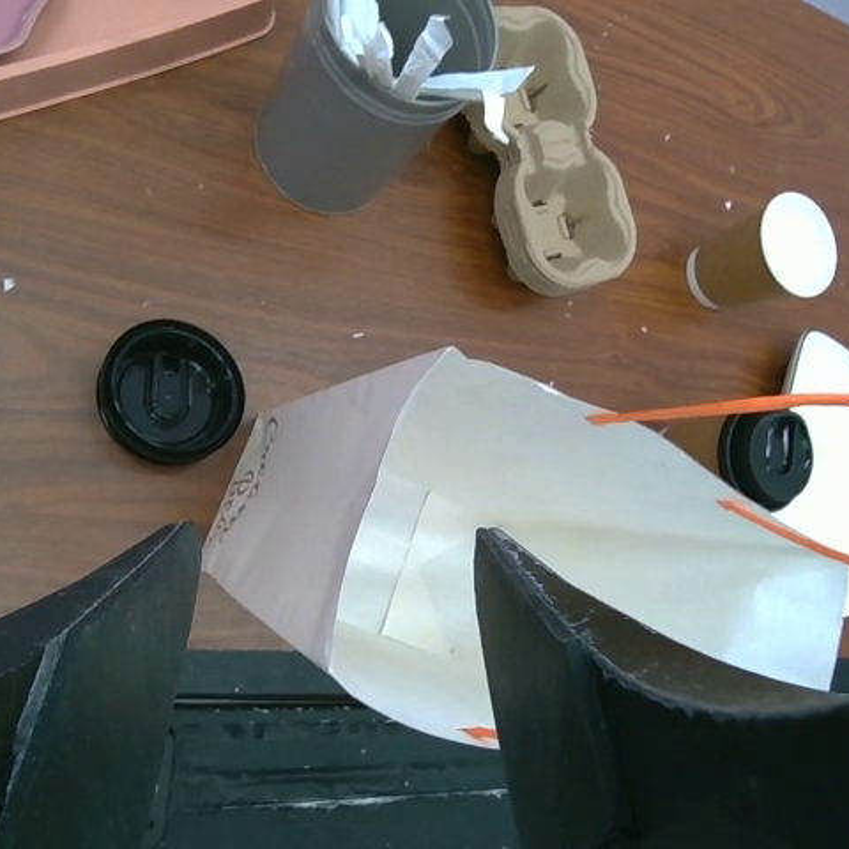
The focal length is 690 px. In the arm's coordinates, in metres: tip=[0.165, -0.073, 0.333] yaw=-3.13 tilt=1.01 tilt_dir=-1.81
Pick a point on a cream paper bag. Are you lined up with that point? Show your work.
Cream paper bag: at (367, 485)
Spot straight below the gripper: (172, 522)
Error right in the picture: about 0.037 m
Error up in the picture: about 0.016 m
Picture right, in the arm's axes = (cos(yaw), sin(yaw)) = (cos(-3.13), sin(-3.13)) = (-1.000, -0.012)
Picture up, in the arm's axes = (-sin(yaw), cos(yaw)) = (0.012, -1.000)
Move = error right * picture right + error up * picture up = 0.037 * (-1.000, -0.012) + 0.016 * (0.012, -1.000) = (-0.037, -0.016) m
New position = tip + move = (0.165, -0.073) + (-0.037, -0.016) = (0.128, -0.089) m
Distance to move = sqrt((-0.037)^2 + (-0.016)^2) = 0.040 m
Lined up (within 0.02 m)? 0.040 >= 0.02, so no
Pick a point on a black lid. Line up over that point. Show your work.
Black lid: at (170, 384)
Spot straight below the gripper: (172, 522)
Error right in the picture: about -0.006 m
Error up in the picture: about 0.087 m
Picture right, in the arm's axes = (cos(yaw), sin(yaw)) = (cos(-3.13), sin(-3.13)) = (-1.000, -0.012)
Picture up, in the arm's axes = (-sin(yaw), cos(yaw)) = (0.012, -1.000)
Move = error right * picture right + error up * picture up = -0.006 * (-1.000, -0.012) + 0.087 * (0.012, -1.000) = (0.007, -0.087) m
New position = tip + move = (0.165, -0.073) + (0.007, -0.087) = (0.172, -0.160) m
Distance to move = sqrt(0.007^2 + (-0.087)^2) = 0.087 m
Lined up already (within 0.02 m)? 0.087 >= 0.02, so no
